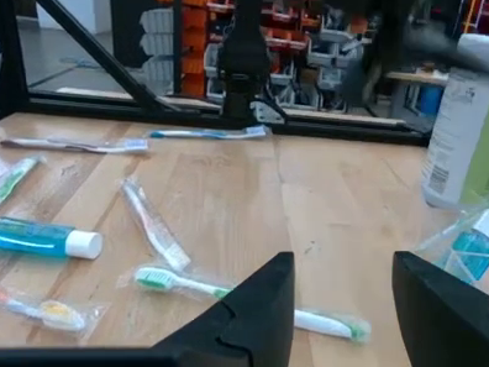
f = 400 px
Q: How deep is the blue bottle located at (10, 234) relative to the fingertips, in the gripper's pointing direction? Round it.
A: About 20 centimeters, forward only.
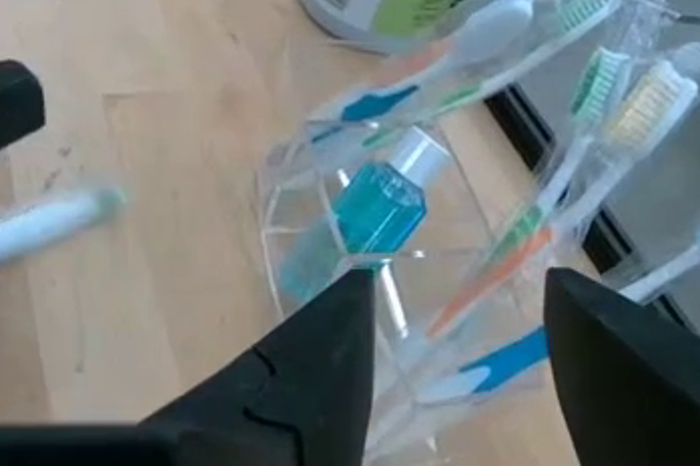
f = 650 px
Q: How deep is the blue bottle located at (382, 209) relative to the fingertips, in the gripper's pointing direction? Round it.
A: About 16 centimeters, forward only.
